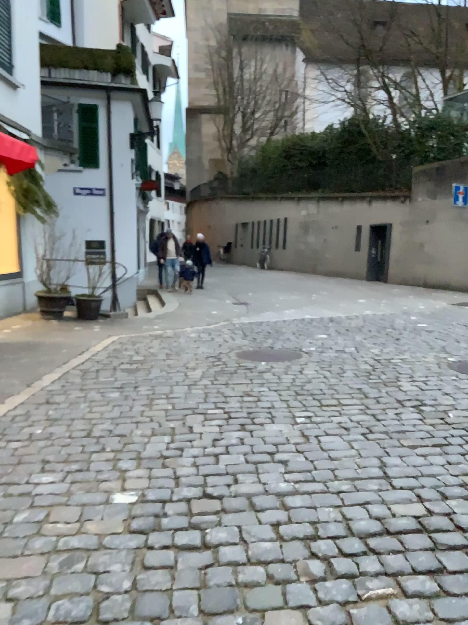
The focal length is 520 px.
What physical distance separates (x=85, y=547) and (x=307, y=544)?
3.05 ft

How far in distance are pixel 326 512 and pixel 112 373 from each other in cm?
296

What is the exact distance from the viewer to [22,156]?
11.4 ft

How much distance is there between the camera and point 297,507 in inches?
98.0

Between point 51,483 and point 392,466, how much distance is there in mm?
1854

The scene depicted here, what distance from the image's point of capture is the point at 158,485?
8.90 ft

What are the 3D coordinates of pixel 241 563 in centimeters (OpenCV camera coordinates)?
(3, 102, 207)

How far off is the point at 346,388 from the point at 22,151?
3.10 metres

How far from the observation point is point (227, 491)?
8.73ft

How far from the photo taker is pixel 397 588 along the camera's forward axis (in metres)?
1.93

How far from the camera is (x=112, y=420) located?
3699 mm

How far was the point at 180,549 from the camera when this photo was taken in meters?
2.17

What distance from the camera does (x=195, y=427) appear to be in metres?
3.56

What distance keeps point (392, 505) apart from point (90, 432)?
1.96 metres

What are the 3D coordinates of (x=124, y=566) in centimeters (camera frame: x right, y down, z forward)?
(-43, 103, 206)

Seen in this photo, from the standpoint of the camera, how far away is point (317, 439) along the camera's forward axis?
3336 mm

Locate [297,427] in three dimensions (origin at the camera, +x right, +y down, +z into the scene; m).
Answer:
(0.44, 0.83, 3.56)
